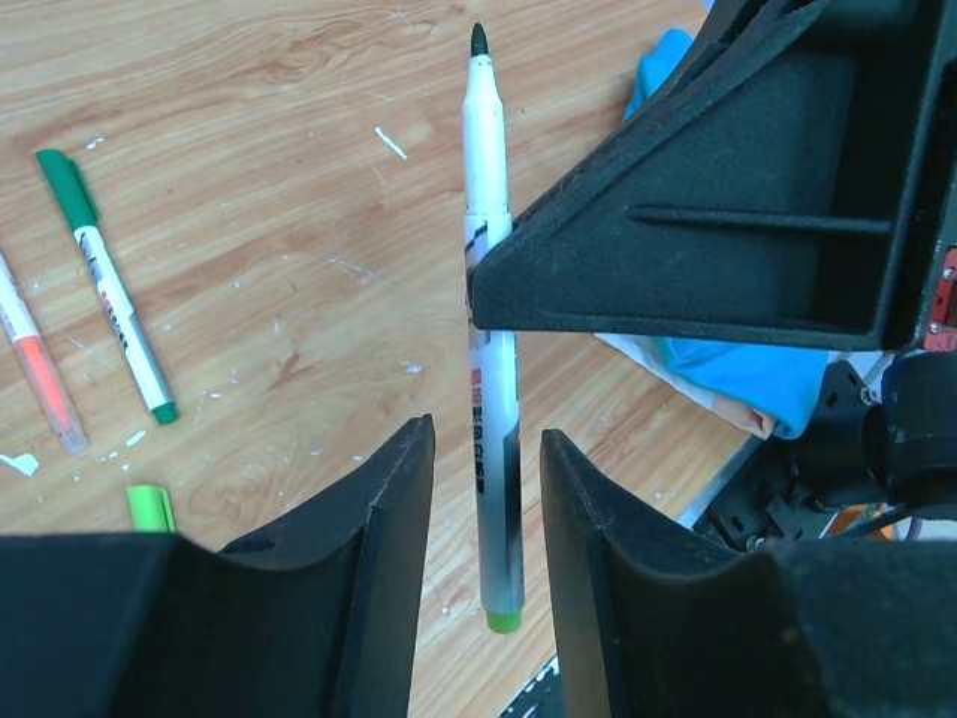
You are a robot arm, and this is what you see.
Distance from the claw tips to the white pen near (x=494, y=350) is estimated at 3.7 cm.
